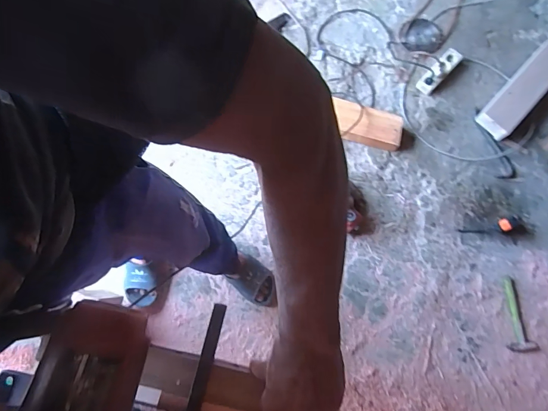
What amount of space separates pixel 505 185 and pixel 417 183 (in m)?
0.32

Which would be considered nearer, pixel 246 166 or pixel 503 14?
pixel 246 166

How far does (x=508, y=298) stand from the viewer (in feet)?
4.01

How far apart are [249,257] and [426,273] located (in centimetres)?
61.3

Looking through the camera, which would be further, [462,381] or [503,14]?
[503,14]

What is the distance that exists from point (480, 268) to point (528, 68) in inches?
32.69

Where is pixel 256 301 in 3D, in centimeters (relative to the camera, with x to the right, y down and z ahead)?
(-5.9, 32.2, 120.4)

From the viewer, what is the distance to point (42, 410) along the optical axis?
0.32 meters

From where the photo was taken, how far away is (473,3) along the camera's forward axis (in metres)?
1.49

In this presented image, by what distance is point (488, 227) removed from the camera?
50.05 inches

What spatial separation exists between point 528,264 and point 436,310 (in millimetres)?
364

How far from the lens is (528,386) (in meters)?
1.15

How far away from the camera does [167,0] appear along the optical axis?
14.5 centimetres

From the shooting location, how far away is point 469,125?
1346 mm

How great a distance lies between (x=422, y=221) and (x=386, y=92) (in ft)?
1.73

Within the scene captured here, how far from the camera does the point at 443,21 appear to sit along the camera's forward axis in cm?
145.4

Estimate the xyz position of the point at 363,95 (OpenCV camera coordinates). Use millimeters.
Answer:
(353, -438, 1420)

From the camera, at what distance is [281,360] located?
0.36m

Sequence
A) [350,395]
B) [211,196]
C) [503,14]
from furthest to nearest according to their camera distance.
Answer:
[503,14] > [211,196] > [350,395]

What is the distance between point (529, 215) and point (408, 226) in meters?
0.44

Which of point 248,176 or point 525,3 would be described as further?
point 525,3

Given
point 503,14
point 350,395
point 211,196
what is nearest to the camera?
point 350,395

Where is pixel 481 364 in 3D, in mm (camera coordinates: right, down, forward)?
(677, 518, 1167)
